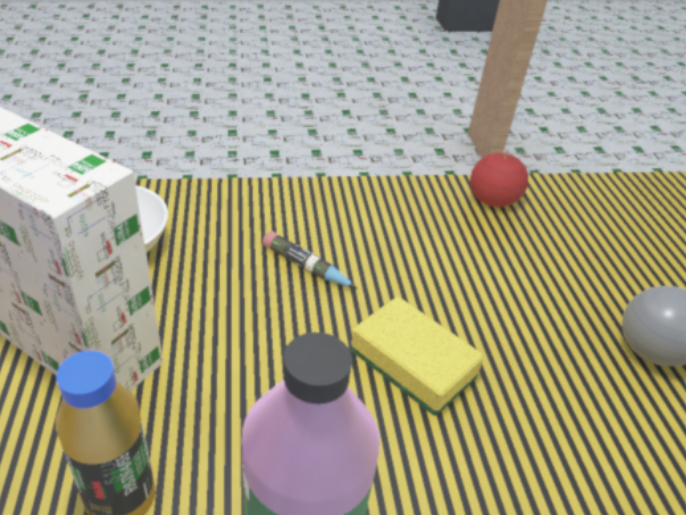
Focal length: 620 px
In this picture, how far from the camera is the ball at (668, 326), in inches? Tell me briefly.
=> Close to 20.4 in.
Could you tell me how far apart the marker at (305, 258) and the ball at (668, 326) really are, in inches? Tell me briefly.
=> It comes to 12.1 in.
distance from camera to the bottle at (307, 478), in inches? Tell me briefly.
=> 11.1 in, roughly.
